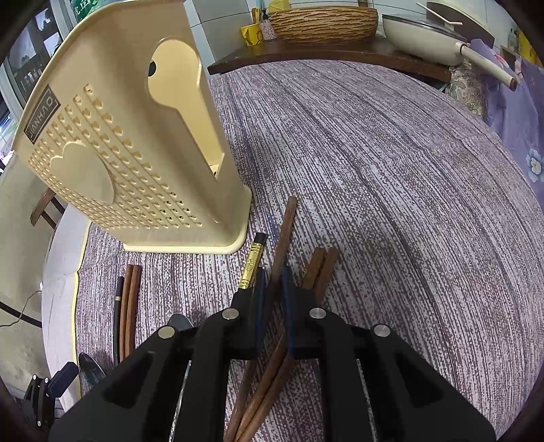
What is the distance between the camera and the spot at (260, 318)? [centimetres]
8.2 centimetres from the camera.
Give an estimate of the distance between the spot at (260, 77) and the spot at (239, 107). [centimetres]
About 13.2 centimetres apart.
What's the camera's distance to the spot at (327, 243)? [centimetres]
That's 13.4 centimetres.
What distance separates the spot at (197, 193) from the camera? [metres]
Close to 0.098 metres.
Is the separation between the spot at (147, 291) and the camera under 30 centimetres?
yep
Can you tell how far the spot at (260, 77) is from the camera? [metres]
The camera is 0.336 metres from the spot at (260, 77).
